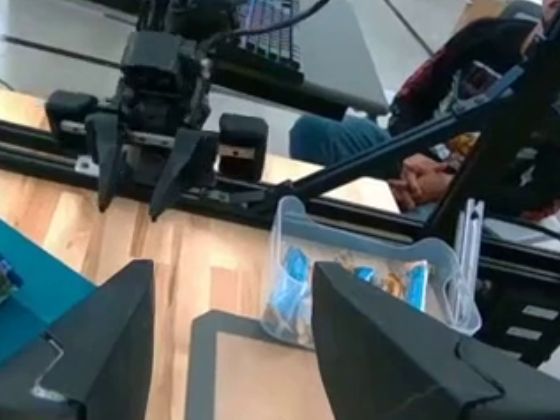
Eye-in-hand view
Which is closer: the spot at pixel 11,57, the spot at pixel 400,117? the spot at pixel 400,117
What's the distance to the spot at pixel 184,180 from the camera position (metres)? approx. 0.46m
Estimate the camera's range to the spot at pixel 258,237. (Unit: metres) approx. 0.69m
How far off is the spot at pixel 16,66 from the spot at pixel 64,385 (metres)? approx. 2.64m
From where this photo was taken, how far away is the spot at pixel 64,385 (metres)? approx. 0.06m
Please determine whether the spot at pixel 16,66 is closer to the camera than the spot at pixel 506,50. no
